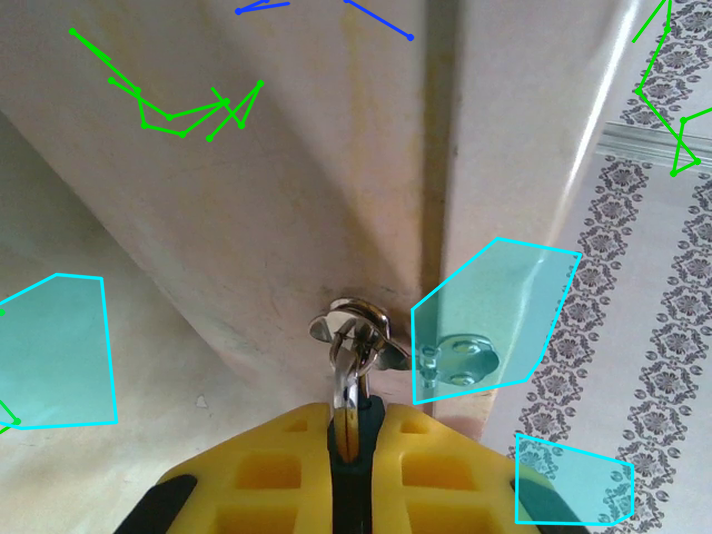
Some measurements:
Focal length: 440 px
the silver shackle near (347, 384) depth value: 7.7 centimeters
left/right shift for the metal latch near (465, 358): 2.1 centimeters right
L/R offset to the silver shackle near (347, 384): 0.1 centimeters left
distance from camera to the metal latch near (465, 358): 8.2 centimeters
